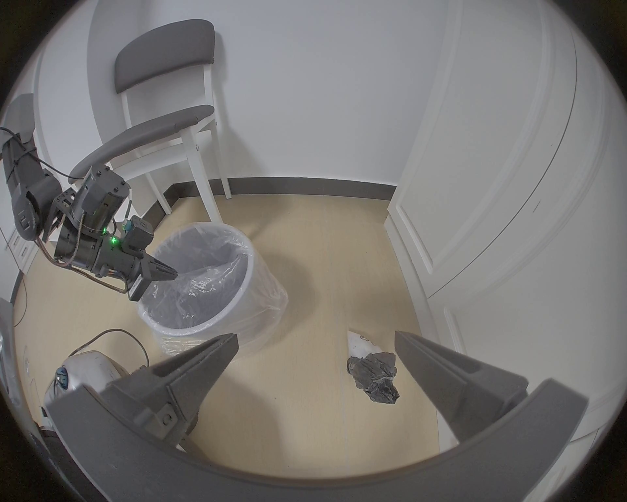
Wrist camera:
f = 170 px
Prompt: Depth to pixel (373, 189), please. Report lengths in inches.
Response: 32.2 inches

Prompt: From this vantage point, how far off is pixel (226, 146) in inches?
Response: 24.1 inches

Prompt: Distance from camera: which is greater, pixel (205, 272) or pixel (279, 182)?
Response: pixel (279, 182)

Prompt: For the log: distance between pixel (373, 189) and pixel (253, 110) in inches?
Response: 25.9 inches

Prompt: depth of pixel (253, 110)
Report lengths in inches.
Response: 20.0 inches

